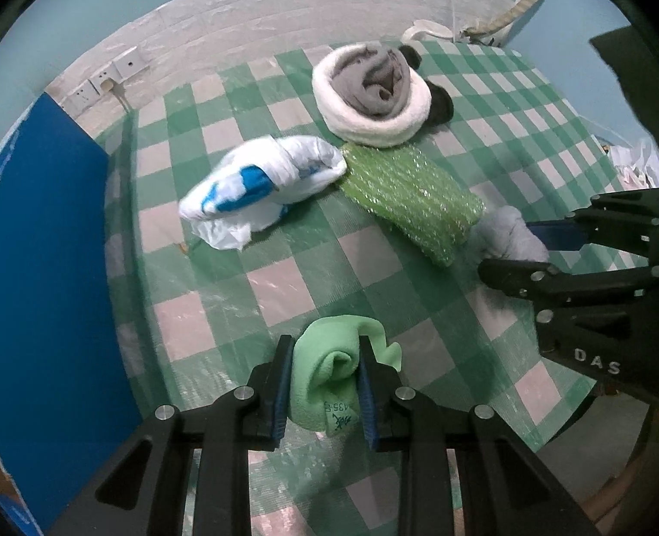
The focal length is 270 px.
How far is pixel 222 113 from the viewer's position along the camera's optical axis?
18.8cm

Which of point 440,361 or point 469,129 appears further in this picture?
point 469,129

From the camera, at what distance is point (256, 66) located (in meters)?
0.20

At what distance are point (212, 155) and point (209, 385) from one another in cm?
16.0

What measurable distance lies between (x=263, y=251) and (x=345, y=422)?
0.11 metres

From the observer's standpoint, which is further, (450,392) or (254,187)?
(450,392)

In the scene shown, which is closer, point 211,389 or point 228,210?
point 228,210

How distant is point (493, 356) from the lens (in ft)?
0.46

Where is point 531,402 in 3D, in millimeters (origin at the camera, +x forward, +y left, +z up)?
(122, -137, -89)

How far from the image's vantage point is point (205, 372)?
12.6 cm

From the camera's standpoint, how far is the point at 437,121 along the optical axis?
18.2 centimetres

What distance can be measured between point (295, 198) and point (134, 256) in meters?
0.12

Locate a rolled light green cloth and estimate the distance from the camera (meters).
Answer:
(336, 371), 0.096 meters

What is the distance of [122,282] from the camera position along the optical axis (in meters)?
0.14

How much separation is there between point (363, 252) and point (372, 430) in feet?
0.37

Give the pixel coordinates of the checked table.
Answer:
(280, 280)

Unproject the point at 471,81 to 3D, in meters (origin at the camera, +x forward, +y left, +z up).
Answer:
(0.228, -0.173, 0.225)

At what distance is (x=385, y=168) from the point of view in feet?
0.57

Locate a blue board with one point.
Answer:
(43,263)

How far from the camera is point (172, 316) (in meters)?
0.13
